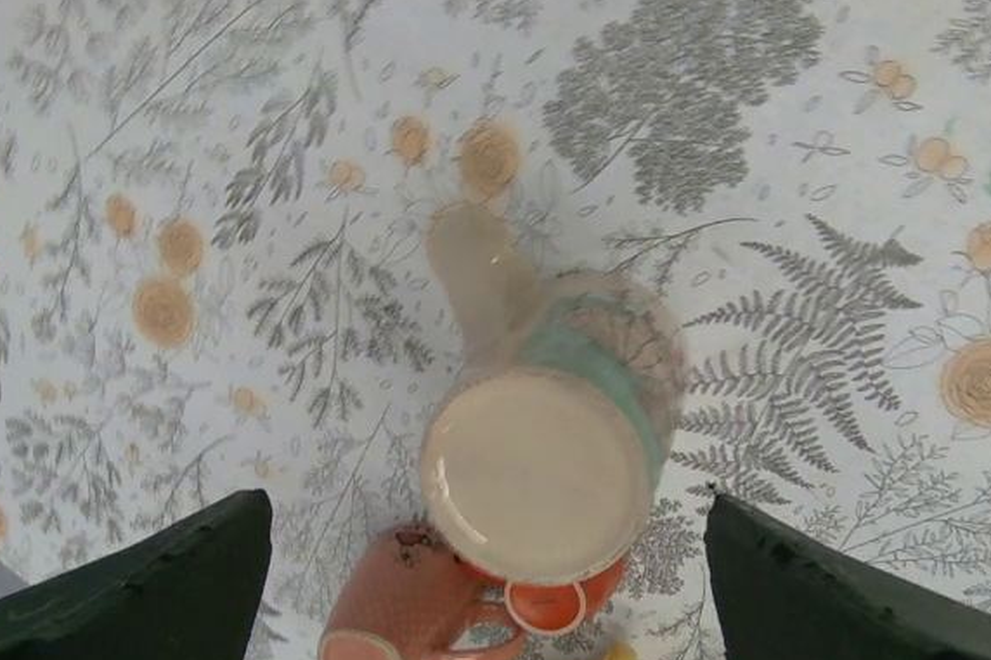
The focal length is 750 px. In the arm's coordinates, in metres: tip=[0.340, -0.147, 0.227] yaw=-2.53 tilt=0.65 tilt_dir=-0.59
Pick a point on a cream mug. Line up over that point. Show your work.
Cream mug: pixel (548, 435)
Where the gripper would land: (555, 409)
Offset right in the image ≈ -0.002 m
Offset up in the image ≈ -0.008 m
Image right, in the arm's axes = (cos(yaw), sin(yaw)) = (cos(-2.53), sin(-2.53)) = (-0.819, -0.574)
Image up, in the arm's axes = (-sin(yaw), cos(yaw)) = (0.574, -0.819)
Move = offset right × image right + offset up × image up = -0.002 × (-0.819, -0.574) + (-0.008) × (0.574, -0.819) = (-0.003, 0.008) m
Target = tip + move = (0.340, -0.147) + (-0.003, 0.008) = (0.337, -0.139) m
Distance to move = √((-0.003)² + 0.008²) = 0.009 m
Lined up already (within 0.02 m)? 0.009 < 0.02, so yes
